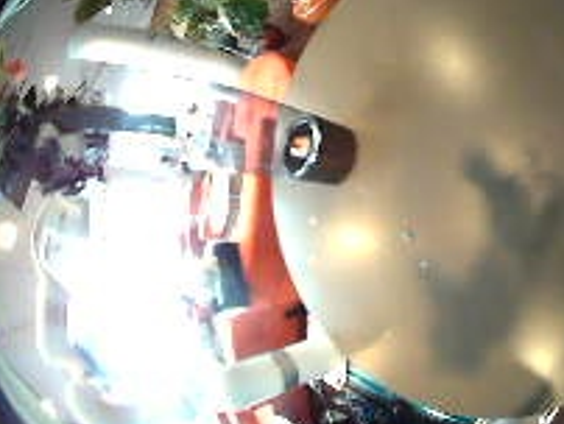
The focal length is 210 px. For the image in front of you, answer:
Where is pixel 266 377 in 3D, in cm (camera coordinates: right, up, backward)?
(-4.8, -33.7, -36.8)

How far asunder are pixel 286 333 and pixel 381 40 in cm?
191.9

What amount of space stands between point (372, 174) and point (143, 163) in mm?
5042

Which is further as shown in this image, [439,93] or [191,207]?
[191,207]

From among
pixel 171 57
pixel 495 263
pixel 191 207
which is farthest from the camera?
pixel 191 207

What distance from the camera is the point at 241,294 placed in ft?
3.564

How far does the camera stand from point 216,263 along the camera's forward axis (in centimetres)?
113.8

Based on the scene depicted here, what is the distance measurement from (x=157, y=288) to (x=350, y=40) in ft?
16.483

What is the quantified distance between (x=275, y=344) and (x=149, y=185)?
4.271 metres

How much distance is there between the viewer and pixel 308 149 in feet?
1.069

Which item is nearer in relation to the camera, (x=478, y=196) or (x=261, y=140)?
(x=478, y=196)

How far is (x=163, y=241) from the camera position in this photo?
446.4 cm

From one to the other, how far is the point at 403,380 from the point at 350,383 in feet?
0.811

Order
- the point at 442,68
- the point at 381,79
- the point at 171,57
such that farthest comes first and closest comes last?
the point at 171,57
the point at 381,79
the point at 442,68

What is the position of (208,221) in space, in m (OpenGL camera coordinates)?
(-1.118, -0.153, -3.158)

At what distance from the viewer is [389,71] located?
0.889 ft

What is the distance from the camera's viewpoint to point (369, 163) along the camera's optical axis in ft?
1.021

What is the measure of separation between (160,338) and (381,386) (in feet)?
14.888

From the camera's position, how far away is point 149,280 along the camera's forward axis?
13.197 feet

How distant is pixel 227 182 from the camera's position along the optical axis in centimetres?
205.2

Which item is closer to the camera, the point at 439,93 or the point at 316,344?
the point at 439,93

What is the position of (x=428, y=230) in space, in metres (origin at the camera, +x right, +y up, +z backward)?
(0.184, -0.026, -0.224)

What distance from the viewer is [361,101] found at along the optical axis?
1.072 ft
